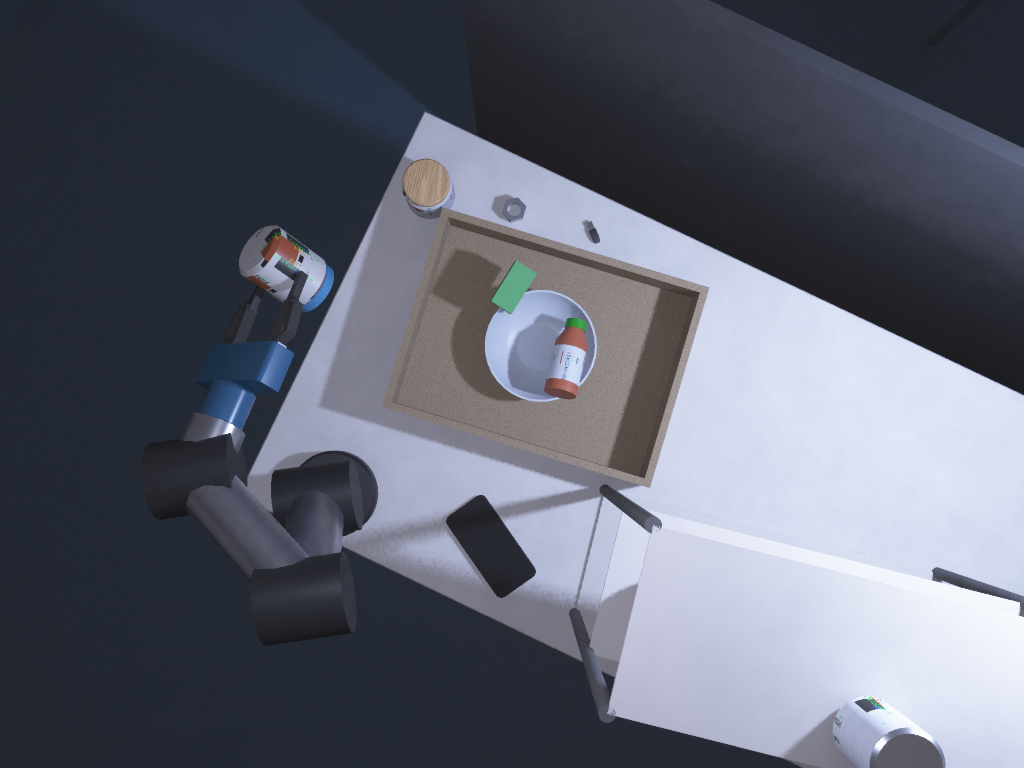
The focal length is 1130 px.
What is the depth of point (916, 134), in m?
1.356
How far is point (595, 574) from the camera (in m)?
1.671
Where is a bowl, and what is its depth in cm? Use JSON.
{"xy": [533, 342], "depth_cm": 168.1}
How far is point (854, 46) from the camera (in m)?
2.555
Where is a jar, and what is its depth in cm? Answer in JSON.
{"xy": [428, 188], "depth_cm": 160.0}
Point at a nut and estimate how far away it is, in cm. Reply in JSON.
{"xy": [519, 204], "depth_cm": 167.9}
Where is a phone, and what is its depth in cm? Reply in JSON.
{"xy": [491, 546], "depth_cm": 167.0}
